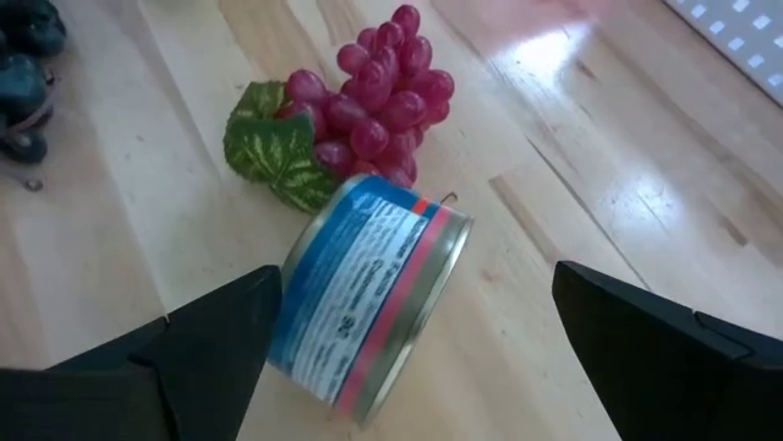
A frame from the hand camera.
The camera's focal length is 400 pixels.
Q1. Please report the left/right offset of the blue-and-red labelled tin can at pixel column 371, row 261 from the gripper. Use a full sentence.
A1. The left-right offset of the blue-and-red labelled tin can with respect to the end effector is 16 millimetres to the left.

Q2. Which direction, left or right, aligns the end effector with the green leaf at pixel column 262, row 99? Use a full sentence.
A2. The lateral correction needed for the green leaf at pixel column 262, row 99 is to the left.

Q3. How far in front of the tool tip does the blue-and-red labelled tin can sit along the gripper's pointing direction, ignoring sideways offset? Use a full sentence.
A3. Measured along the approach axis, the fingertips are short of the blue-and-red labelled tin can by 6 millimetres.

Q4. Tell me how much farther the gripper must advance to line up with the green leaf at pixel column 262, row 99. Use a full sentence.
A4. The green leaf at pixel column 262, row 99 lies ahead of the gripper tips, along the gripper axis, by 91 millimetres.

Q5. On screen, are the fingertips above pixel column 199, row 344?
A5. Yes.

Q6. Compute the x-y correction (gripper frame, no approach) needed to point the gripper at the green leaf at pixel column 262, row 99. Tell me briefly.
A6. Shift 68 millimetres to the left and 42 millimetres up.

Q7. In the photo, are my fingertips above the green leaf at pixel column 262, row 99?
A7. No.

